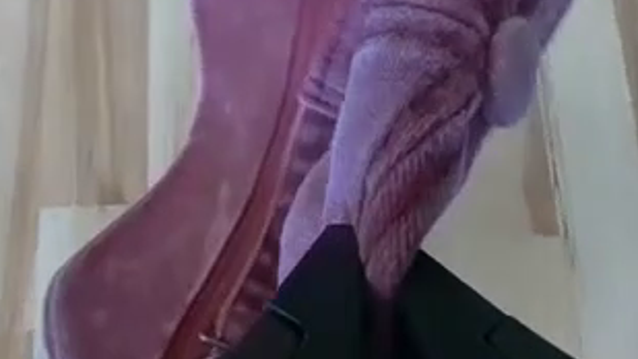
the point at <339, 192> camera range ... 0.102 metres.
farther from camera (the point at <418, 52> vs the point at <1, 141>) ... The point at <1, 141>.
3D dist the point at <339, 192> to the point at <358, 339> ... 0.035 metres.
